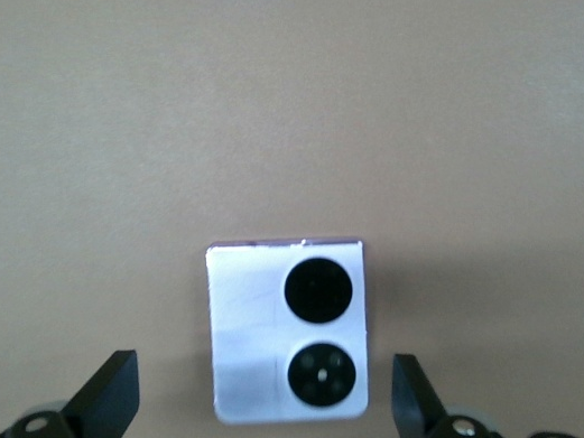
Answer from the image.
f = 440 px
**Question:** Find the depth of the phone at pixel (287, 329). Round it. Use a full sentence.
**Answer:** The distance between the lens and the phone at pixel (287, 329) is 8 inches.

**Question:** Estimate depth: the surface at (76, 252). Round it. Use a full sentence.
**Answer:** Along the camera's viewing axis, the surface at (76, 252) is 9 inches out.

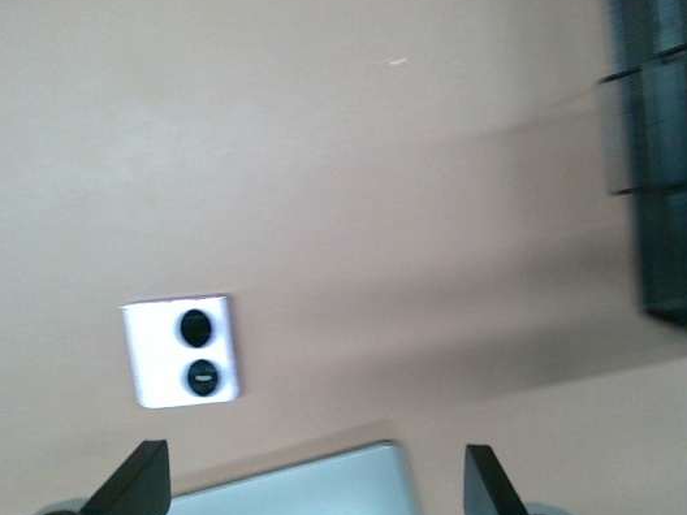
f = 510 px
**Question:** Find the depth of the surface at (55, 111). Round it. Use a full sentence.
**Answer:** The distance between the lens and the surface at (55, 111) is 15 inches.

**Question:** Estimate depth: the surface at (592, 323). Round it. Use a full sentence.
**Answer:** Along the camera's viewing axis, the surface at (592, 323) is 16 inches out.

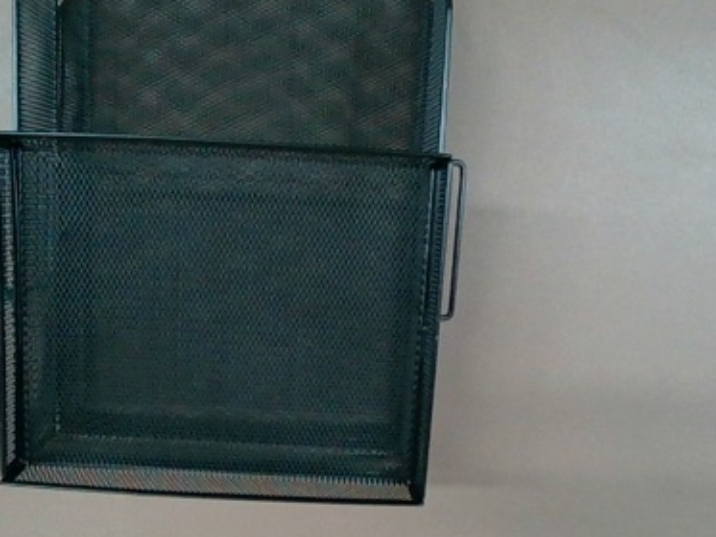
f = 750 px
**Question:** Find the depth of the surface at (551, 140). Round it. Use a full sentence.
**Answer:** The distance between the lens and the surface at (551, 140) is 22 inches.

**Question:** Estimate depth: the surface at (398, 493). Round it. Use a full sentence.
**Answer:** Along the camera's viewing axis, the surface at (398, 493) is 17 inches out.

